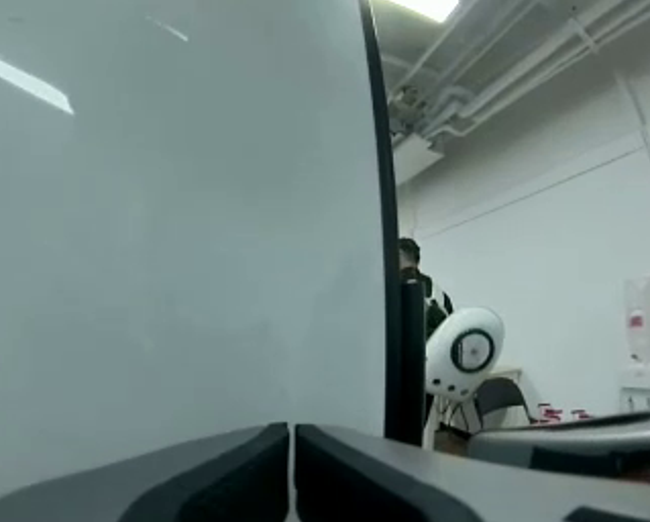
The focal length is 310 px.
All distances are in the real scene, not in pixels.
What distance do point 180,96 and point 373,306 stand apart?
0.182m

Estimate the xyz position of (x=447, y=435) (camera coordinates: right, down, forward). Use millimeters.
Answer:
(1255, 1723, 2767)

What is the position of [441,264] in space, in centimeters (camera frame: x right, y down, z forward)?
(128.5, 2.9, 335.0)

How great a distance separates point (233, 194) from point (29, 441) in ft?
0.458

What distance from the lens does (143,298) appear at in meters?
0.112

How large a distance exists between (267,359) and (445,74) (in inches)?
127.15

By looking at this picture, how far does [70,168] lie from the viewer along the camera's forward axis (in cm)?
9.6

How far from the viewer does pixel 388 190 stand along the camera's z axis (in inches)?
10.20

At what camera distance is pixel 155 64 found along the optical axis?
5.00 inches

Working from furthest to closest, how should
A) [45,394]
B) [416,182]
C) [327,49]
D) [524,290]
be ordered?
[416,182]
[524,290]
[327,49]
[45,394]

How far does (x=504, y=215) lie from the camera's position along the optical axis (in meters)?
2.652

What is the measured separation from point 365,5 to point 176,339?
1.337ft

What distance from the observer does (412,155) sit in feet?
11.022

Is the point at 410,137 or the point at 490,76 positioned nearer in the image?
the point at 490,76

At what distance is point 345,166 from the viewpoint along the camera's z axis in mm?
224

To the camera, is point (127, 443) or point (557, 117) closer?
point (127, 443)

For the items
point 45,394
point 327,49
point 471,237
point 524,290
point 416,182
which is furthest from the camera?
point 416,182

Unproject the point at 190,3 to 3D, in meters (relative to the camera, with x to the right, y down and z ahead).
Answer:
(-0.076, -0.157, 0.145)

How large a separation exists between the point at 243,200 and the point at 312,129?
8.5cm

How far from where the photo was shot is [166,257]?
0.399ft

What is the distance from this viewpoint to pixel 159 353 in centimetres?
11.3

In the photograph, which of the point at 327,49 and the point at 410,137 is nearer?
the point at 327,49

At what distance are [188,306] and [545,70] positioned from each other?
279.3 cm
